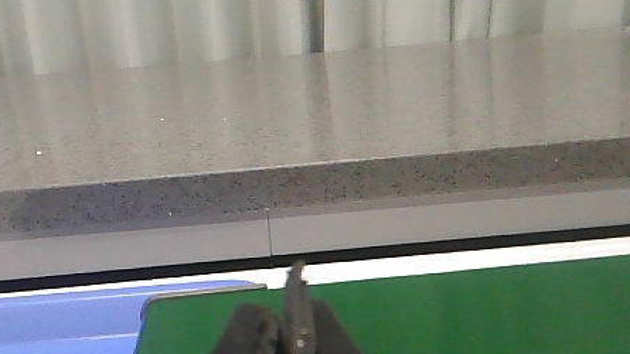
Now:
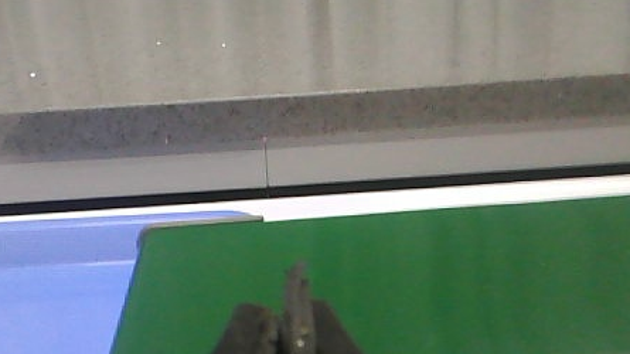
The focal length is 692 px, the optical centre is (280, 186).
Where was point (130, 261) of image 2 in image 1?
[134, 333]
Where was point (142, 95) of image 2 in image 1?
[146, 168]
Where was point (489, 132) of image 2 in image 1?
[489, 197]
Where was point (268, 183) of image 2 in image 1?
[271, 252]
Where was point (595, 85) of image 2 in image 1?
[591, 149]
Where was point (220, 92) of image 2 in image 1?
[222, 164]
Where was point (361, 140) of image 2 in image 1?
[363, 208]
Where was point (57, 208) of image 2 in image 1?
[61, 283]
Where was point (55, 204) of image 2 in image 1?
[60, 279]
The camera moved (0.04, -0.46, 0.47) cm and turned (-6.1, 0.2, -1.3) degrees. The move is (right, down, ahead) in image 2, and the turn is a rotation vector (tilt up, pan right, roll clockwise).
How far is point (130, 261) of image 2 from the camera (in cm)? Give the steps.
Same point in image 1: (134, 333)
Lens distortion: small
With the camera's turn undone = (134, 333) rotated by (6.1, -0.2, 1.3) degrees = (131, 254)
Parallax in y = 254 - 261 = -7 px, too small to triangulate
Depth by eye ≈ 53.8 cm
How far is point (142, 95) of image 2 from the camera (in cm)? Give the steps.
Same point in image 1: (146, 168)
Lens distortion: small
With the camera's turn undone = (146, 168) rotated by (6.1, -0.2, 1.3) degrees = (144, 91)
Parallax in y = 91 - 95 = -4 px, too small to triangulate
Depth by eye ≈ 61.3 cm
